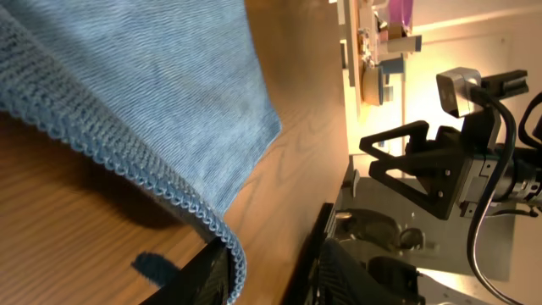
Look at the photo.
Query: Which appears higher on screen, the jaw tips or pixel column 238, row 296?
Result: The jaw tips
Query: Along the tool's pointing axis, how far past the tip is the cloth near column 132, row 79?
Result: About 3.9 in
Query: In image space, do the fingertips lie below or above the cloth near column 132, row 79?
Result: Below
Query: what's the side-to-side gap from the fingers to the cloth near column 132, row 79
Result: 3.4 in left
